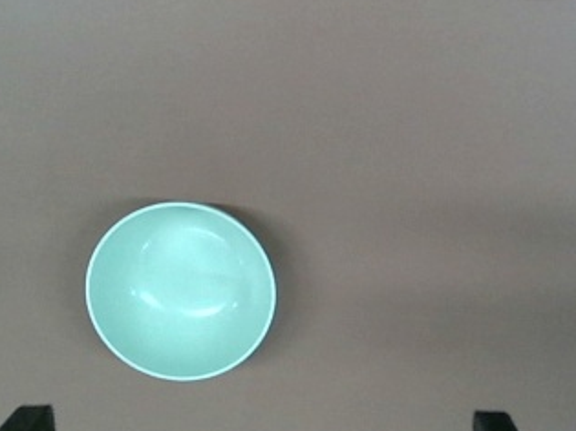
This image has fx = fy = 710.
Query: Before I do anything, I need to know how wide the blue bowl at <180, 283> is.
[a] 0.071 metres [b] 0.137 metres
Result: [b]
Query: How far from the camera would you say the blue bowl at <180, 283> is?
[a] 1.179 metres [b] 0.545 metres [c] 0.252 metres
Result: [b]
